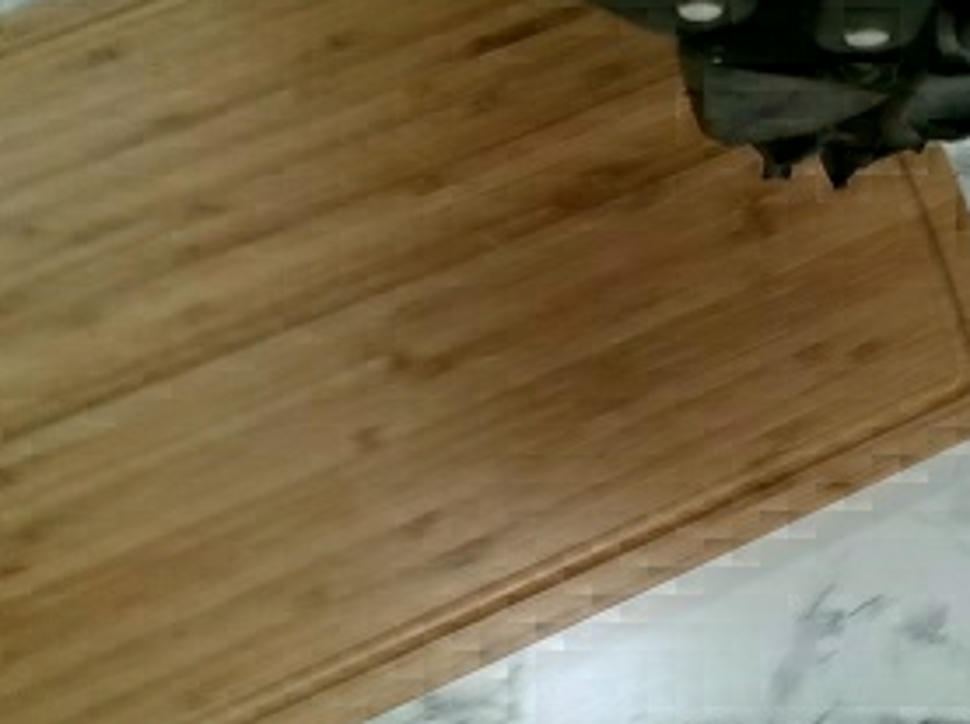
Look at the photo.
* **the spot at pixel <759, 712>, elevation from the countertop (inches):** 0
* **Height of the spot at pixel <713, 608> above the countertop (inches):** 0
